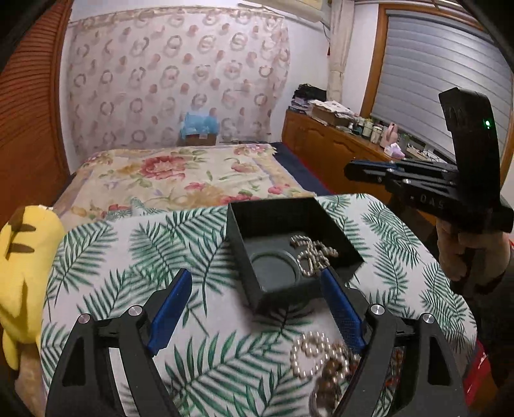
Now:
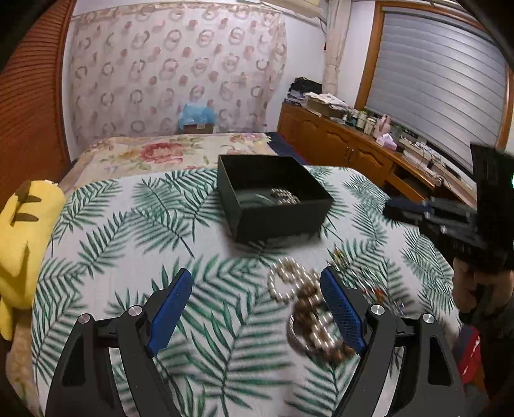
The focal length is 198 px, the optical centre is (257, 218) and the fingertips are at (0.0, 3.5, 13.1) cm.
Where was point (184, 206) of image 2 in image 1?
[190, 264]
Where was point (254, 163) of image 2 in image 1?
[268, 207]
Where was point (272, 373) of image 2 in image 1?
out of view
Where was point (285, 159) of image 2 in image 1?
[303, 201]
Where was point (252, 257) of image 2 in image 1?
[273, 332]
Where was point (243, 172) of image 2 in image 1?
[256, 216]
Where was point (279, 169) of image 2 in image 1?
[296, 211]
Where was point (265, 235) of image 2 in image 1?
[286, 302]
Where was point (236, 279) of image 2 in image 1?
[257, 359]
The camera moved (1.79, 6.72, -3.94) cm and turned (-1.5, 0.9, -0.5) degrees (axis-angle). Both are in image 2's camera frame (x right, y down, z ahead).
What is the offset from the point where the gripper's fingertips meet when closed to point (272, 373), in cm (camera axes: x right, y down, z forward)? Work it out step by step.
Match in image 1: out of view, so can't triangulate
Depth ≈ 12.8 cm
Right of the camera ≈ 1.3 cm
Down from the camera ≈ 13.0 cm
Offset = (right, down, depth) − fingertips = (1.3, 13.0, 12.8) − (0.0, 3.5, 13.1) = (1.3, 9.5, -0.3) cm
Between the fingers? no
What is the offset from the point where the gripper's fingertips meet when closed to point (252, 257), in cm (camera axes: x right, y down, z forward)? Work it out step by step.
Match in image 1: (273, 332)
Lens distortion: too large to triangulate
Depth ≈ 22.1 cm
Right of the camera = (x − centre x) × depth ÷ focal length = (252 − 257) × 22.1 ÷ 198 = -0.6 cm
Down from the camera = (y − centre y) × depth ÷ focal length = (257 − 218) × 22.1 ÷ 198 = 4.4 cm
Offset = (right, down, depth) − fingertips = (-0.6, 4.4, 22.1) − (0.0, 3.5, 13.1) = (-0.6, 0.9, 9.0) cm
Between the fingers? no
